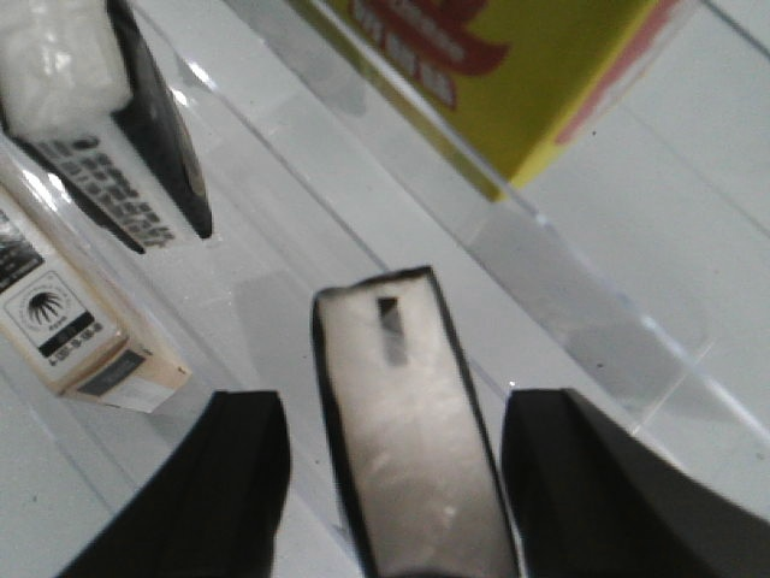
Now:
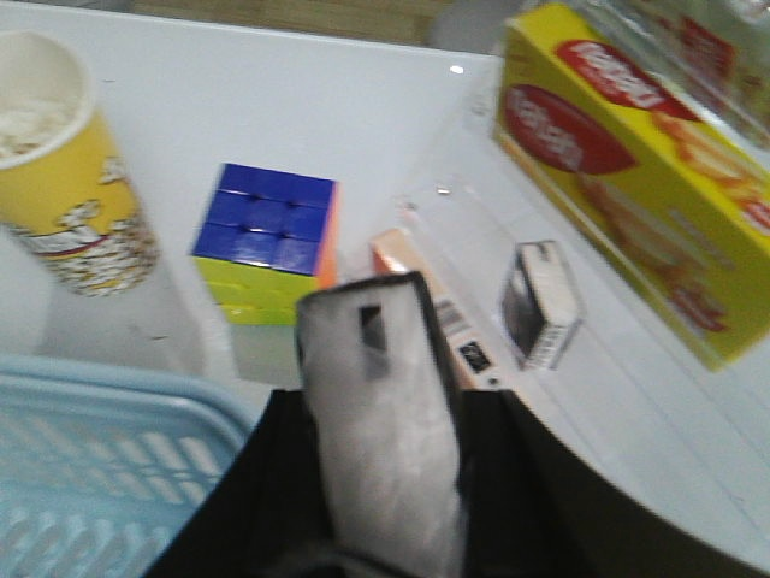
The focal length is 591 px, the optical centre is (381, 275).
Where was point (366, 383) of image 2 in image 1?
moved
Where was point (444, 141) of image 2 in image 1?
out of view
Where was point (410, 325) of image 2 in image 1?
moved
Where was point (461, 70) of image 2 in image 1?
out of view
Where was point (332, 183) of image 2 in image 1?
out of view
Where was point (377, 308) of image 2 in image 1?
moved
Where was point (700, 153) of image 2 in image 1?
out of view
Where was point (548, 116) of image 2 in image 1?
out of view
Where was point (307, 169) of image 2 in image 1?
out of view
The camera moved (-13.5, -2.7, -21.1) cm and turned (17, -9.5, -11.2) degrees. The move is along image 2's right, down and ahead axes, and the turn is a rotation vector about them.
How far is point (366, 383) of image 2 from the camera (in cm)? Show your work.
Same point in image 1: it moved, so can't triangulate
Depth by eye ≈ 9.9 cm
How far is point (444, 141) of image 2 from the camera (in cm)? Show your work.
Same point in image 1: out of view, so can't triangulate
Depth by eye ≈ 60.7 cm
